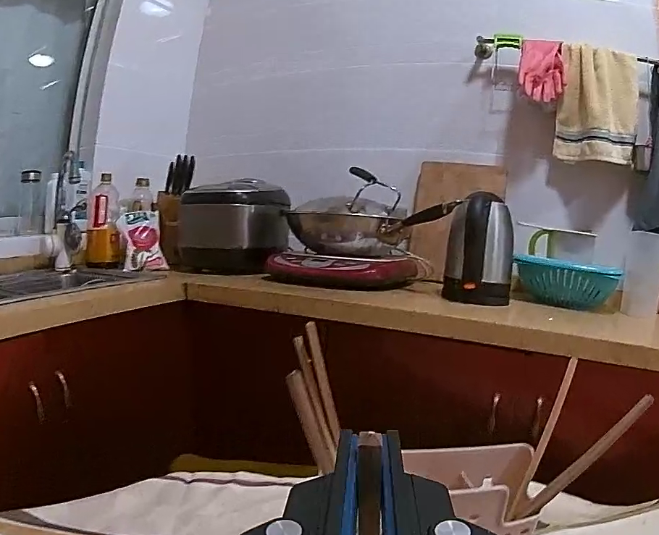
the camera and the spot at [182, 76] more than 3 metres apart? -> Nope
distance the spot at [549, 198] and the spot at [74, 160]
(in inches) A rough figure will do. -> The straight-line distance between the spot at [549, 198] and the spot at [74, 160] is 51 inches.
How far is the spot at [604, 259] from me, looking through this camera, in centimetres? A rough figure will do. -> The spot at [604, 259] appears at a camera distance of 108 centimetres.
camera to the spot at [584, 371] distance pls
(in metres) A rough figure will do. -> The z-distance from the camera to the spot at [584, 371] is 0.63 metres.
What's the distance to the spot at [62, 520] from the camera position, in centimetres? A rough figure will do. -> The distance from the camera to the spot at [62, 520] is 38 centimetres.
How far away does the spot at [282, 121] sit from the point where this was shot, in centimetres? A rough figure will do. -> The depth of the spot at [282, 121] is 150 centimetres.
